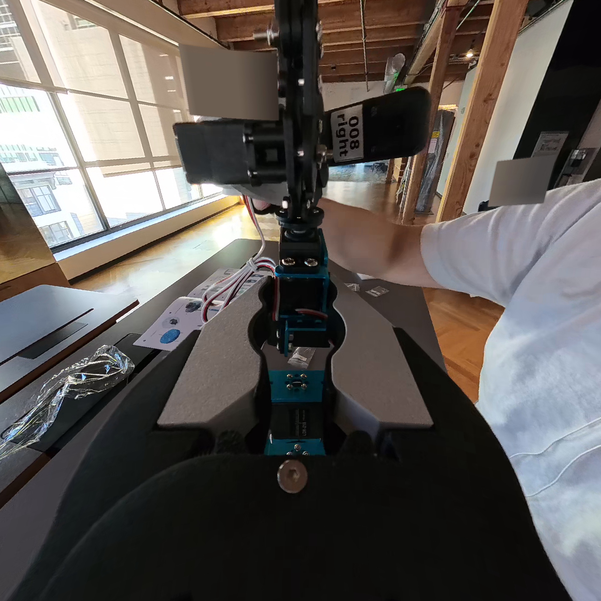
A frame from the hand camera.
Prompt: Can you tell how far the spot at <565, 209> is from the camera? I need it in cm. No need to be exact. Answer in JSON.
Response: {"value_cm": 26}

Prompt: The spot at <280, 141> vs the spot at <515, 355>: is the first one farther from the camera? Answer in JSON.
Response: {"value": false}

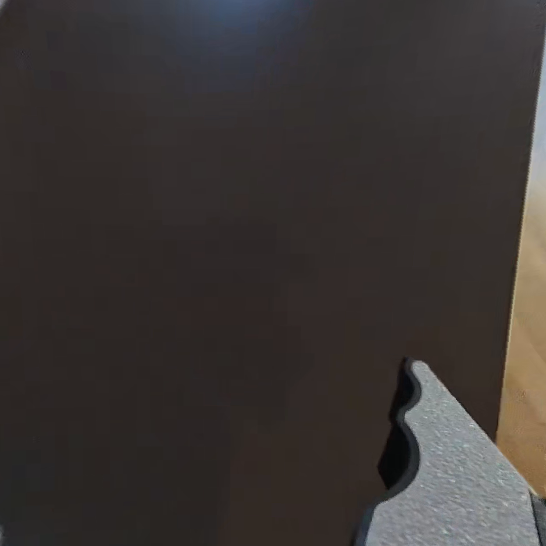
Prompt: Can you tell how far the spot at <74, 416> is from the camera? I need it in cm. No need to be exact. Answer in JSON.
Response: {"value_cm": 17}

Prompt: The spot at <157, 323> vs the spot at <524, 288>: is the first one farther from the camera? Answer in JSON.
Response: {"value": false}

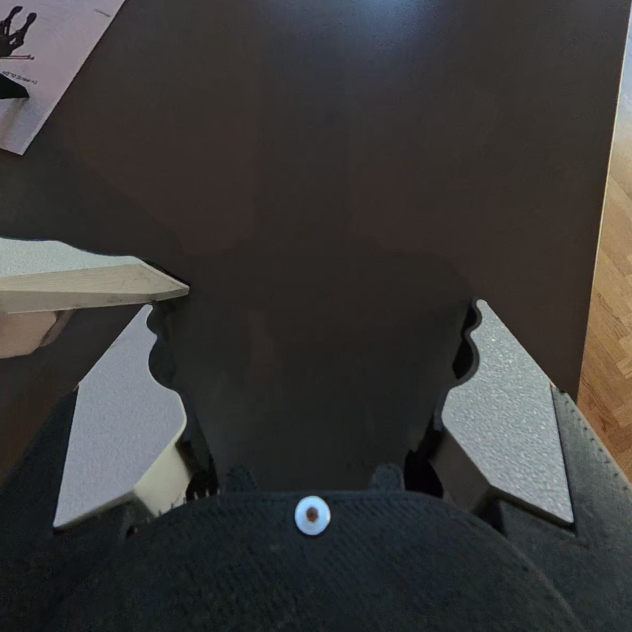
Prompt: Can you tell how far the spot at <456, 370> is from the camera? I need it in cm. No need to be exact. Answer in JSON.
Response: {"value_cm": 10}

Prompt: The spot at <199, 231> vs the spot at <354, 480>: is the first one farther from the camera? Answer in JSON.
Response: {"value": true}

